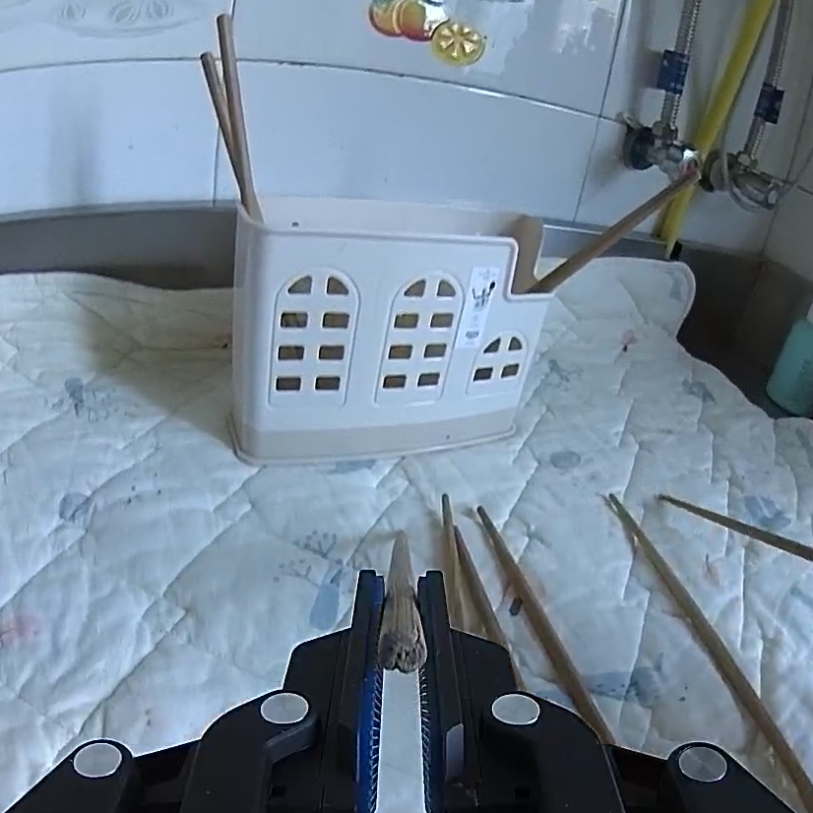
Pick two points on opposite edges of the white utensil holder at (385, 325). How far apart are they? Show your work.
Physical size: about 15.5 cm
Edge pixels: (389, 455), (393, 204)
Apparent size = sqrt((393 - 389)^2 + (455 - 204)^2) = 251 px
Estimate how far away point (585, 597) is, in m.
0.30
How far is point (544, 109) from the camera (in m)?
0.46
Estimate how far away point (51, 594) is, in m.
0.24
